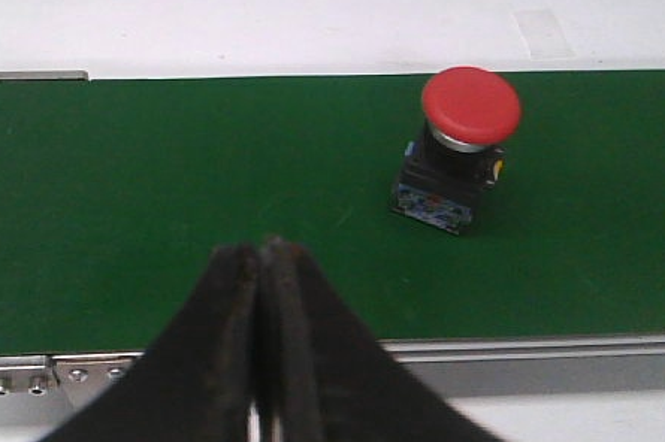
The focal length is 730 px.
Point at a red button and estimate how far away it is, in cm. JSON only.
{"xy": [469, 102], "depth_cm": 29.7}
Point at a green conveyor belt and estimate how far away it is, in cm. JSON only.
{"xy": [70, 203], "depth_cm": 33.8}
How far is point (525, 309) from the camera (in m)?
0.311
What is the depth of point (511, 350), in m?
0.307
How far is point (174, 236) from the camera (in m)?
0.330
